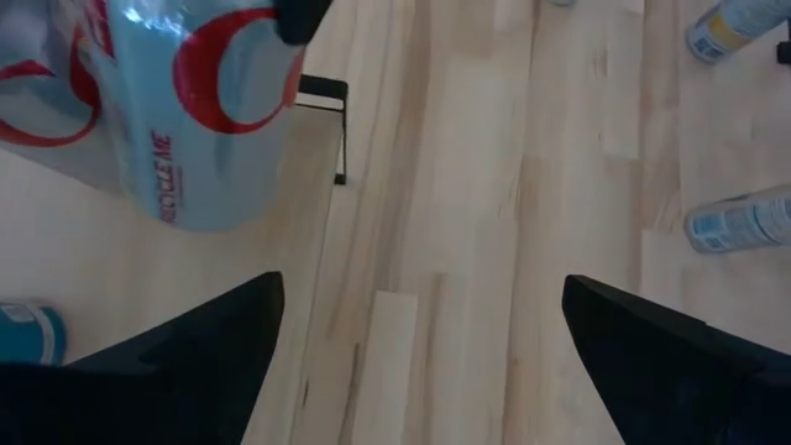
to reach the small blue can at pixel (31, 323) do the jaws go right? (Y/N)
N.
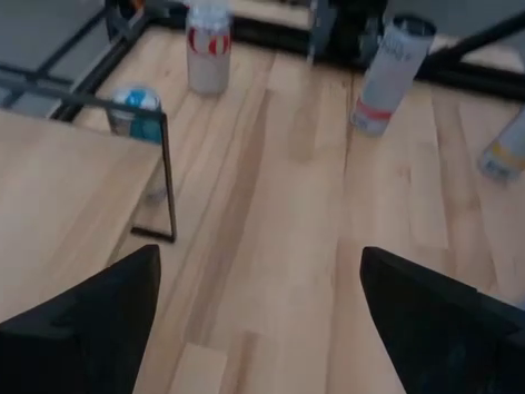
to reach the can at pixel (406, 42) do the jaws go right? (Y/N)
Y.
